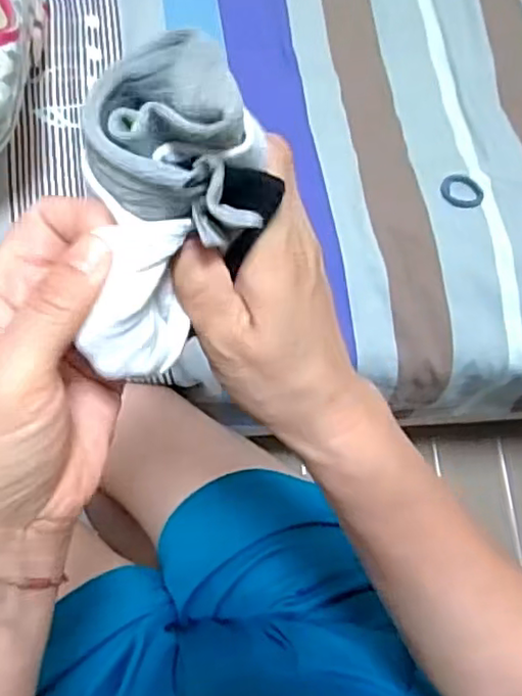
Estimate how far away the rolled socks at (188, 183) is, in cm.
23.3
